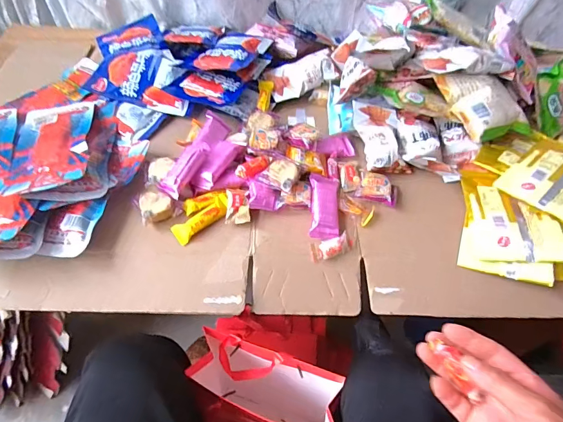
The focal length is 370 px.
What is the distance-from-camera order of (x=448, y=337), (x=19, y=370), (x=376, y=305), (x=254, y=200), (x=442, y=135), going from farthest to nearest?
(x=19, y=370)
(x=442, y=135)
(x=254, y=200)
(x=376, y=305)
(x=448, y=337)

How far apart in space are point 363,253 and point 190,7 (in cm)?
60.5

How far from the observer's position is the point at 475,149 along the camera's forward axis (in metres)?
0.557

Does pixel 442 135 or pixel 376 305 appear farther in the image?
pixel 442 135

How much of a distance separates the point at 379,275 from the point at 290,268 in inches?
4.41

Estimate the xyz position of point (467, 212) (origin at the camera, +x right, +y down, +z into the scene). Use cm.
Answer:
(25.6, 0.2, 50.5)

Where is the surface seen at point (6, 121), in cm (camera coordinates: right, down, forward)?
(-41.4, -13.5, 55.2)

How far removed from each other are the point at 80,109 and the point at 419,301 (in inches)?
21.86

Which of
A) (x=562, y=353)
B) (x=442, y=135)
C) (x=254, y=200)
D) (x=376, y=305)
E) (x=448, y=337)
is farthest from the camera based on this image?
(x=562, y=353)

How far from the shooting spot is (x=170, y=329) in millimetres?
651

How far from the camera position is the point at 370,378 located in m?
0.407

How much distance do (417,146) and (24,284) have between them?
1.798 ft

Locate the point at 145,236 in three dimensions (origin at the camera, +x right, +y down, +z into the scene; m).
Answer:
(-0.175, 0.033, 0.473)

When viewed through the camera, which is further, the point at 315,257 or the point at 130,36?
the point at 130,36

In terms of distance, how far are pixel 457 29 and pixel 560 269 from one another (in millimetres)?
399

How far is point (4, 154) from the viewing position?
50.6 cm

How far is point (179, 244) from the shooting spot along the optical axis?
1.521 ft

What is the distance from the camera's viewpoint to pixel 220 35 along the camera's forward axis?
710 mm

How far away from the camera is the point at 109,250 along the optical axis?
458mm

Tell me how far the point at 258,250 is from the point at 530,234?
0.341 meters

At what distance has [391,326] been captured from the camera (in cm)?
46.5

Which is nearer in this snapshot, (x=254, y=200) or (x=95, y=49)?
(x=254, y=200)

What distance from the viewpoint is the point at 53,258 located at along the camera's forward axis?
0.436 metres
